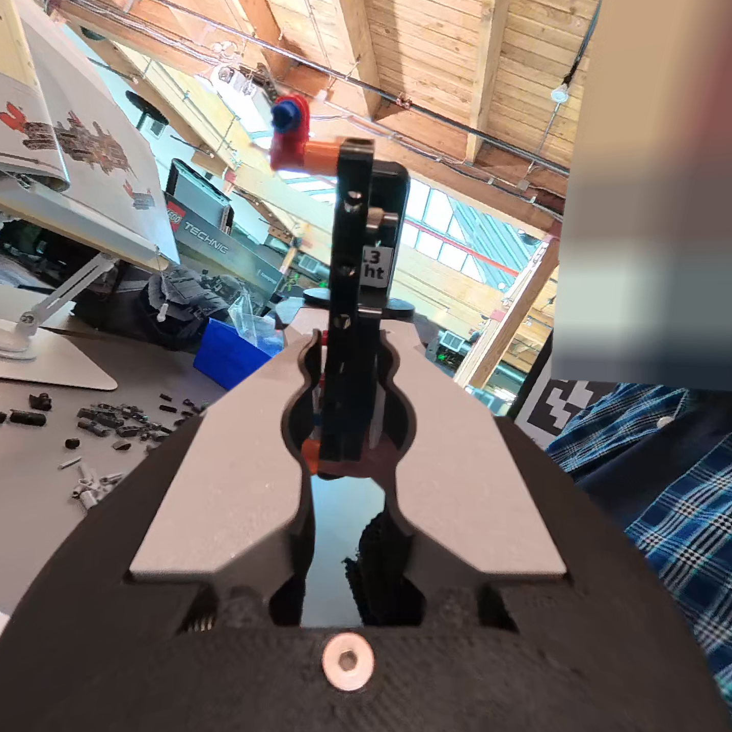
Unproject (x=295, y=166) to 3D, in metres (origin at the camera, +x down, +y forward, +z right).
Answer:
(-0.049, 0.102, -0.018)

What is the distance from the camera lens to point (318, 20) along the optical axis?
13.153 ft

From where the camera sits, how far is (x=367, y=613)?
33.5cm

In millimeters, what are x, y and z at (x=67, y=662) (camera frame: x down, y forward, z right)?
(38, 50, -38)

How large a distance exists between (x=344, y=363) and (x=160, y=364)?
0.661 metres

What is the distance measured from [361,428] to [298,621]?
0.222 metres

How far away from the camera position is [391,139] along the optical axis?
4612mm

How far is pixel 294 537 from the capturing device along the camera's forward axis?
6.9 cm

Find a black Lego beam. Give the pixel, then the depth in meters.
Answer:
[351,258], 0.119 meters

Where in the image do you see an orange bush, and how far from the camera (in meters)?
(322, 150), 0.101 meters

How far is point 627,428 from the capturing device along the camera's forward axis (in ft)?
1.036

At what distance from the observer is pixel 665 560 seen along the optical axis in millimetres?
226

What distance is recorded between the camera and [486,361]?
14.398ft

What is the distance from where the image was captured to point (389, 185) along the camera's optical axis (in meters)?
0.250

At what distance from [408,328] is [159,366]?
1.951ft

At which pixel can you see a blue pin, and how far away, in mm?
(284, 114), 92 mm

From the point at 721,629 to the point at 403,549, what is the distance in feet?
0.711
